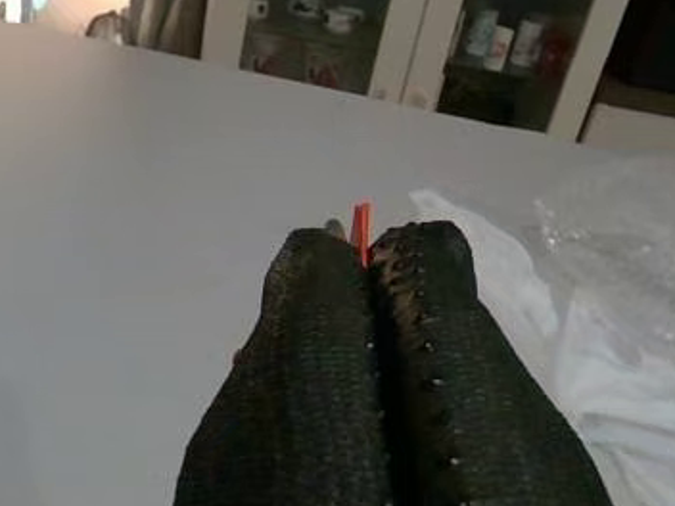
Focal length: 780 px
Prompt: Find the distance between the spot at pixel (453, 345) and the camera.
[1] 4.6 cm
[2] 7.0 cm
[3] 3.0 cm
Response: 2

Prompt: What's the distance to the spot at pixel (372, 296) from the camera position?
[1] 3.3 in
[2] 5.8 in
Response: 1

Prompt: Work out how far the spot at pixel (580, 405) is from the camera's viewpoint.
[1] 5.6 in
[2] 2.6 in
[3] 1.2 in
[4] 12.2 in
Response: 4

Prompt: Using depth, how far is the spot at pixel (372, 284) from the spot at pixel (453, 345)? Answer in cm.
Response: 1.8 cm

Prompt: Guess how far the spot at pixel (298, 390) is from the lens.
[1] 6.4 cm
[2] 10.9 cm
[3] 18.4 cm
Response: 1

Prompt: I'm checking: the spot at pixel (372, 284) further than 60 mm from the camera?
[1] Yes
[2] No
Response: 1

